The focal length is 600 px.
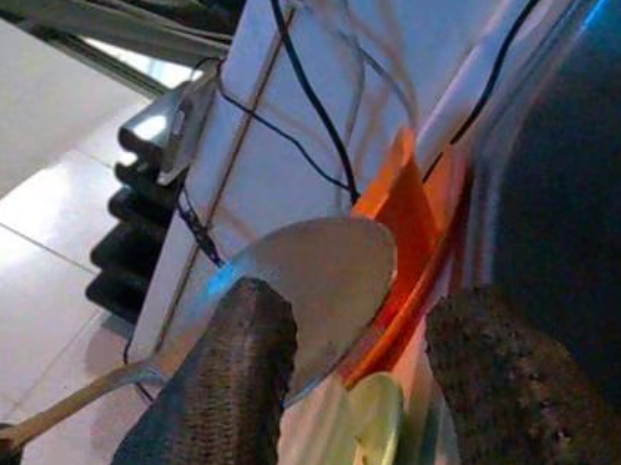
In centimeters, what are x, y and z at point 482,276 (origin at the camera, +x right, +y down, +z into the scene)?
(9.6, 2.5, 32.3)

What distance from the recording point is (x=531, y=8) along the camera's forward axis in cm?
47.4

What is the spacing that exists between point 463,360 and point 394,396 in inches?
8.24

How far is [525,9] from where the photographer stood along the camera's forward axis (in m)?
0.476

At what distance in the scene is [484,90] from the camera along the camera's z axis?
521mm

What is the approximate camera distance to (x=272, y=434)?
0.224ft

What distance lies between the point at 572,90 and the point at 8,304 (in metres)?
0.905

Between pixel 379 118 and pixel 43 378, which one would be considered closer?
pixel 379 118

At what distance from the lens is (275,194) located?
65.5 centimetres

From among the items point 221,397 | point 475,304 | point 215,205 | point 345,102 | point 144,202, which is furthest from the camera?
point 144,202

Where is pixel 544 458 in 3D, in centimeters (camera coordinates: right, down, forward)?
(2.6, 2.5, 6.2)

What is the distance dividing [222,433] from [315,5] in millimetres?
511

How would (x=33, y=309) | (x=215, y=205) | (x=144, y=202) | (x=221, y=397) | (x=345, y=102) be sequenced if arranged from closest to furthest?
1. (x=221, y=397)
2. (x=345, y=102)
3. (x=215, y=205)
4. (x=144, y=202)
5. (x=33, y=309)

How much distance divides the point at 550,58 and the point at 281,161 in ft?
0.967

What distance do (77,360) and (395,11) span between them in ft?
2.427

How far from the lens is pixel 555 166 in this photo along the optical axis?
1.300ft

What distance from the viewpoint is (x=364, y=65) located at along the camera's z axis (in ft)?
1.787

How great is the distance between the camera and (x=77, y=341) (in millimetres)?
965

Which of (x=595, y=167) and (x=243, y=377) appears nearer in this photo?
(x=243, y=377)

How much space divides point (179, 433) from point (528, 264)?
0.304 meters

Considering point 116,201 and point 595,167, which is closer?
point 595,167

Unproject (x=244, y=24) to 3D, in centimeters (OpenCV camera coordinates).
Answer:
(-6.0, -19.0, 54.6)

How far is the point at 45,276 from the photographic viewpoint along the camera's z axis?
102.7 cm
